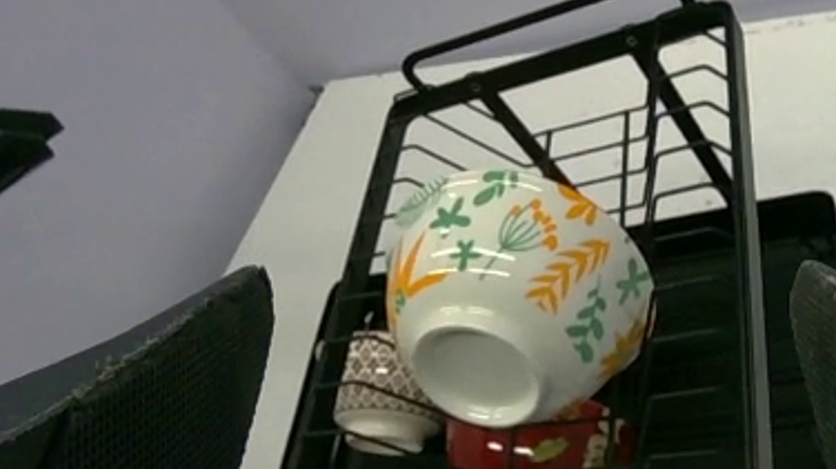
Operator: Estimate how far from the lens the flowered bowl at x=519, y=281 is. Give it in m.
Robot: Looks like 0.321 m.
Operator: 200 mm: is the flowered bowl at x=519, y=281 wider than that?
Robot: Nope.
